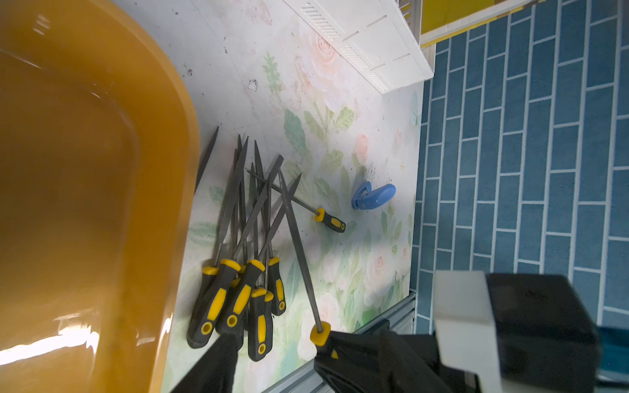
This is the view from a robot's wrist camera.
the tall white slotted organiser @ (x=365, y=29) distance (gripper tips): 0.328 meters
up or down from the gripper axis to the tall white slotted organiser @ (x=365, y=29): up
